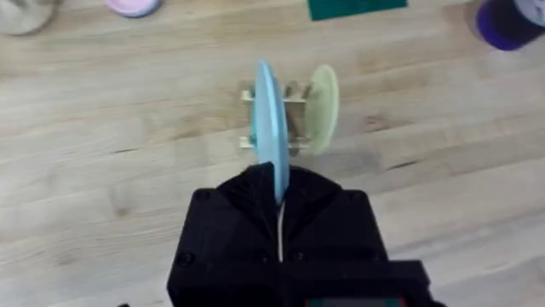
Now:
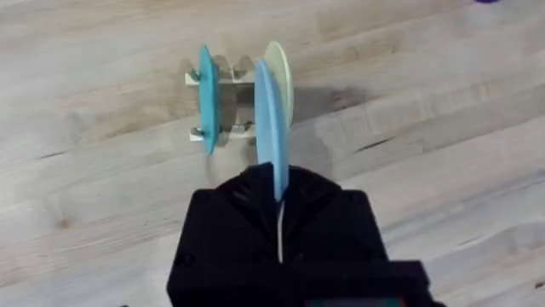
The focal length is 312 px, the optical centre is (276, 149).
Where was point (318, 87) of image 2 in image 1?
[355, 111]
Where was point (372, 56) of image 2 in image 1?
[403, 88]
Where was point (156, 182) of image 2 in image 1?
[207, 182]
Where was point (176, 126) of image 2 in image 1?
[230, 135]
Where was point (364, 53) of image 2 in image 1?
[396, 85]
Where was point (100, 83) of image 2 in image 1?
[170, 95]
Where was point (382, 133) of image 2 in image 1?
[412, 155]
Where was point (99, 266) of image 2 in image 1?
[148, 255]
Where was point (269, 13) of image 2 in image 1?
[315, 47]
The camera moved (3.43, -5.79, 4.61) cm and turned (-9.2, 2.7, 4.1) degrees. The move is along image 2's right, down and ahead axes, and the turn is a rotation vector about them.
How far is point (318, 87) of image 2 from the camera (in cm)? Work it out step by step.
In image 1: (355, 111)
Lens distortion: small
Corrected for the turn = (355, 111) rotated by (9.2, -2.7, -4.1) degrees = (337, 54)
Disparity in y = 54 − 87 = -33 px
Pixels from centre = 54 − 149 = -95 px
Depth = (focal length × move down − pixels from centre × move ahead) ÷ disparity = (312 × (-5.79) − (-95) × 4.61) ÷ (-33) = (-1806.48 − (-437.95)) ÷ (-33) = -1368.53 ÷ (-33) = 41.5 cm
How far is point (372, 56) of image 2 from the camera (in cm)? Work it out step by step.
In image 1: (403, 88)
Lens distortion: small
Corrected for the turn = (403, 88) rotated by (9.2, -2.7, -4.1) degrees = (385, 27)
Disparity in y = 27 − 56 = -29 px
Pixels from centre = 27 − 149 = -122 px
Depth = (focal length × move down − pixels from centre × move ahead) ÷ disparity = (312 × (-5.79) − (-122) × 4.61) ÷ (-29) = (-1806.48 − (-562.42)) ÷ (-29) = -1244.06 ÷ (-29) = 42.9 cm
